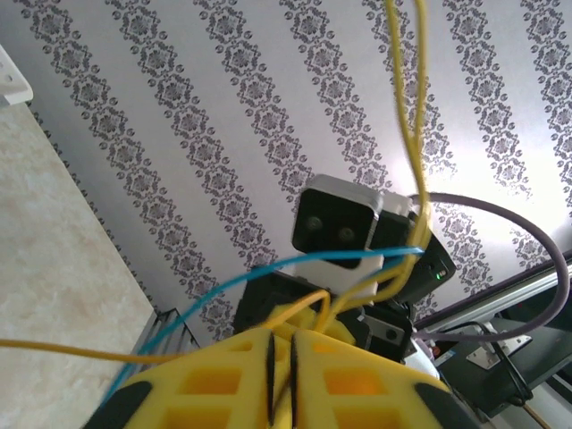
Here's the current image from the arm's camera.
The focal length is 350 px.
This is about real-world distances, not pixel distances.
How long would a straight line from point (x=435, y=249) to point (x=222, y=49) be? 52.9 cm.
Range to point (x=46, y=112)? 61.3 cm.
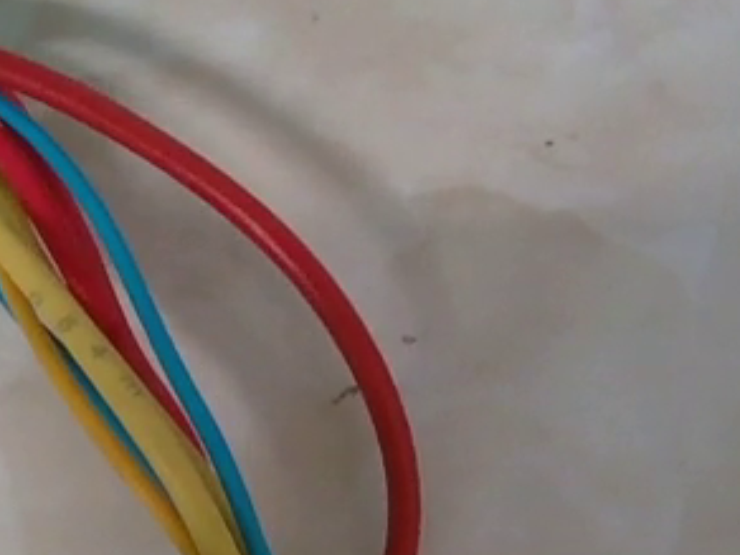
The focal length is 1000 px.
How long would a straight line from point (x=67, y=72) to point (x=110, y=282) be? 2.5 cm.
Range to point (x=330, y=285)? 9.9 cm.
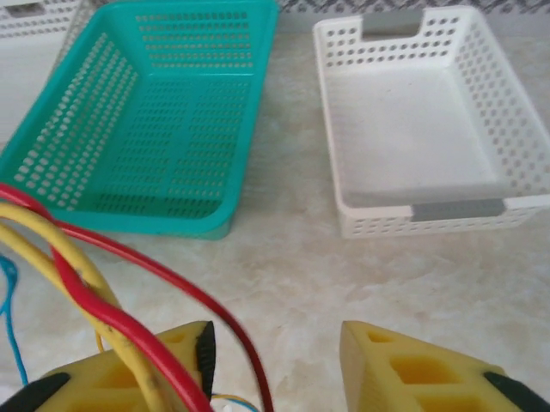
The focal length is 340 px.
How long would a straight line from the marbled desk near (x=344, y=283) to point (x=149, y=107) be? 38.4 cm.
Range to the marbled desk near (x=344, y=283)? 35.4 cm.
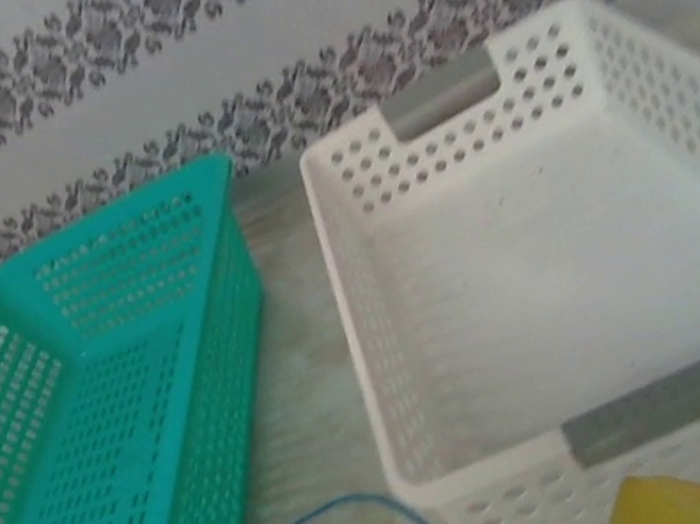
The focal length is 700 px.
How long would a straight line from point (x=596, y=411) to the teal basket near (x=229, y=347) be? 23.0 cm.
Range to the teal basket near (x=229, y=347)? 41.9 cm.
